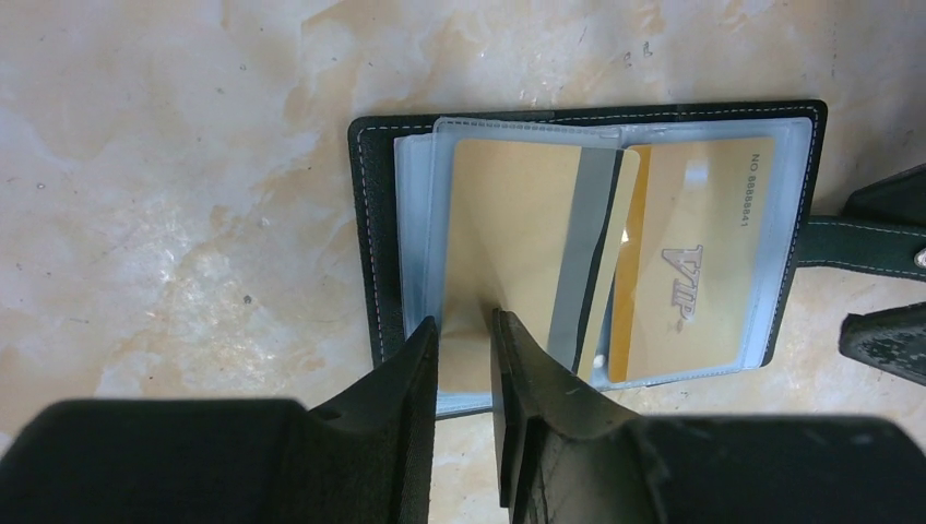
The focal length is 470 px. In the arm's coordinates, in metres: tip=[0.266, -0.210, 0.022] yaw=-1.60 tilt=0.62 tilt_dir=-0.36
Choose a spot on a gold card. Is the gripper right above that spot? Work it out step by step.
Gold card: at (686, 262)
Spot straight below the gripper: (470, 321)
Gap right in the image ≈ 0.079 m
Gap up in the image ≈ 0.013 m
Image right, in the arm's axes = (cos(yaw), sin(yaw)) = (cos(-1.60), sin(-1.60)) = (-0.029, -1.000)
Image up, in the arm's axes = (-sin(yaw), cos(yaw)) = (1.000, -0.029)
Move = gap right × image right + gap up × image up = 0.079 × (-0.029, -1.000) + 0.013 × (1.000, -0.029) = (0.011, -0.079) m
Goal = tip + move = (0.266, -0.210) + (0.011, -0.079) = (0.277, -0.289) m
Length of the move = √(0.011² + (-0.079)²) = 0.080 m
Lined up (within 0.02 m)? 0.080 ≥ 0.02, so no
